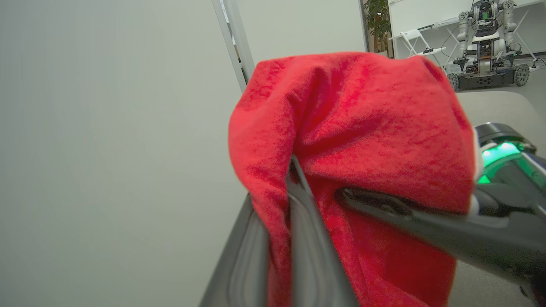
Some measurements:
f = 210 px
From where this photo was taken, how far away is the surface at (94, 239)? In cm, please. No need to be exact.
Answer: 45 cm
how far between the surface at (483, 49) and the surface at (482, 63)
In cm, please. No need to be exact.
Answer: 14 cm
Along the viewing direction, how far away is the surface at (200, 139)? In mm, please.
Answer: 602 mm
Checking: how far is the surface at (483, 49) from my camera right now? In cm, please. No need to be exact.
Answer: 190 cm
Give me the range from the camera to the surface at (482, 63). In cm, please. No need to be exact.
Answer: 192 cm
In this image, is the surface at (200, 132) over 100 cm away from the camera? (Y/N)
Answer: N
